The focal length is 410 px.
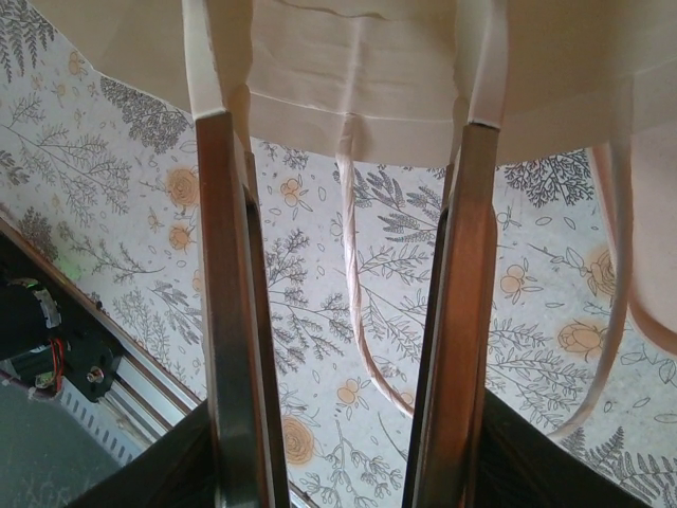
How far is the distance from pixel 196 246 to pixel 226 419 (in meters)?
0.262

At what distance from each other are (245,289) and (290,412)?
0.842ft

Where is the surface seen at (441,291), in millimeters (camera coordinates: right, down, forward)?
(17, 6, 68)

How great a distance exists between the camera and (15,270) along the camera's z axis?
384 millimetres

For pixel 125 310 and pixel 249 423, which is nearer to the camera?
pixel 249 423

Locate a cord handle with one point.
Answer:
[354, 286]

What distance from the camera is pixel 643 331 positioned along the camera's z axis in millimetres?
196

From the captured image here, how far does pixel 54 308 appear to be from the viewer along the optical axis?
1.215 feet

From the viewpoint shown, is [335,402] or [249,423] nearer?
[249,423]

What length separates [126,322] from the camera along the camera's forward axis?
1.172ft

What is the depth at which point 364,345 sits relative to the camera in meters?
0.263

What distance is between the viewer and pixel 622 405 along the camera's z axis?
0.212 meters

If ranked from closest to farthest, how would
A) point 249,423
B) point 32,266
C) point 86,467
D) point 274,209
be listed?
1. point 249,423
2. point 274,209
3. point 32,266
4. point 86,467

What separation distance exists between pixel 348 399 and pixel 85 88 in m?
0.315

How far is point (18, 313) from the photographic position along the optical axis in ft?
1.144

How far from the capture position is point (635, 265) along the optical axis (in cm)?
19.6

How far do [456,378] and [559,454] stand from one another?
0.058ft

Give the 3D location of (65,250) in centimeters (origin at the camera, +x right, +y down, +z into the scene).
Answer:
(-25.1, -0.7, 37.3)
